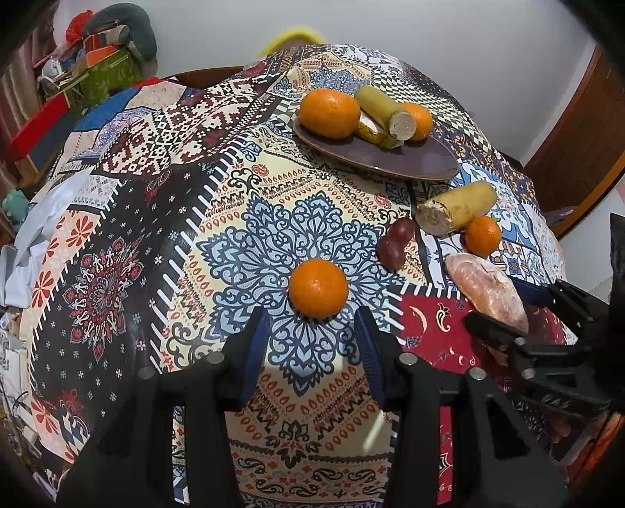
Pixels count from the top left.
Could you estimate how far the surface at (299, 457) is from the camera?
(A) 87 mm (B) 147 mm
A
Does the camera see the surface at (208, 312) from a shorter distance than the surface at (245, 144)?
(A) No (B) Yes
B
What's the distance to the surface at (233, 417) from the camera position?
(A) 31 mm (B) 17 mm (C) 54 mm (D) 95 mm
D
